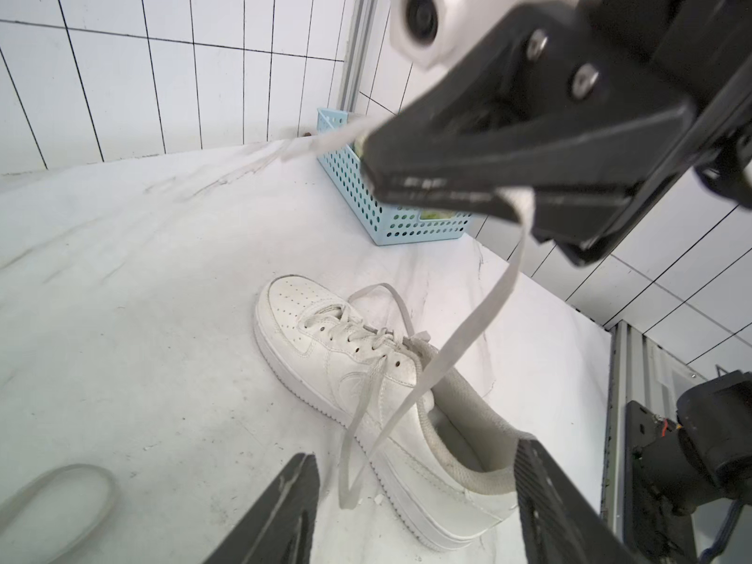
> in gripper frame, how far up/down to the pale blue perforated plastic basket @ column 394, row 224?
The gripper should go 4.8 centimeters down.
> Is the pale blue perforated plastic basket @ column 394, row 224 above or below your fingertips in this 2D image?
In the 2D image, the pale blue perforated plastic basket @ column 394, row 224 is above the fingertips.
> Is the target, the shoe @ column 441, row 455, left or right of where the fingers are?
Hmm, right.
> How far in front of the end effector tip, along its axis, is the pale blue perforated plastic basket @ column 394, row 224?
About 38.5 centimeters.
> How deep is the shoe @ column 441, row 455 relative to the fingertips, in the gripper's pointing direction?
Around 7.1 centimeters forward.
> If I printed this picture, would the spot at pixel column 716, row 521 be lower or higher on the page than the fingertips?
In the picture, the spot at pixel column 716, row 521 appears lower than the fingertips.
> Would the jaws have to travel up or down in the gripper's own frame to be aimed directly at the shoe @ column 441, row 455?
It's down in the gripper's frame.
